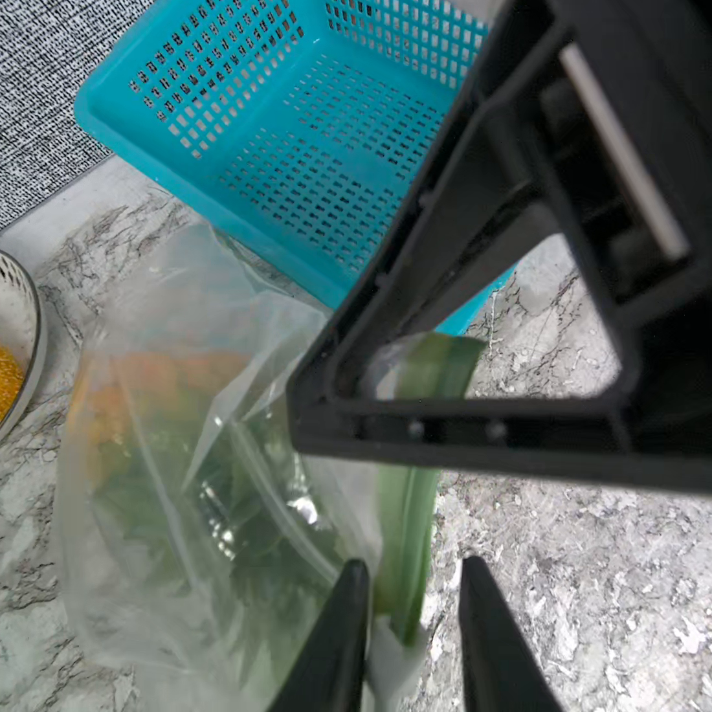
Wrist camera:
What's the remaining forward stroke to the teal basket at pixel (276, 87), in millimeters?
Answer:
Roughly 416 mm ahead of the tips.
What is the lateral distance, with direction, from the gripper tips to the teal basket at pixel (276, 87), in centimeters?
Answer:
That's 12.8 cm to the left.
